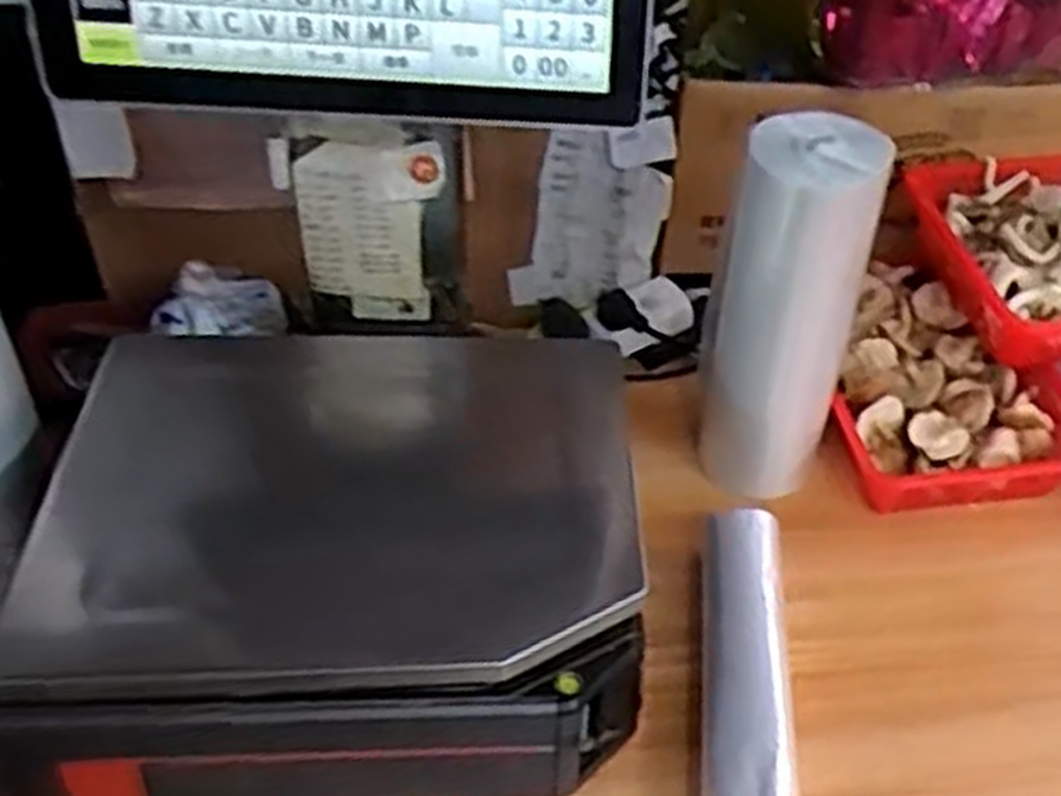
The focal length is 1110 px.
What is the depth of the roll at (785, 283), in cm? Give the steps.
Edges: (832, 111), (737, 497)
Actual span ≈ 31.3 cm
Apparent span = √((832 − 737)² + (497 − 111)²) = 398 px
Distance from the camera = focal length × actual span / apparent span = 1110 × 31.3 / 398 = 87.3 cm
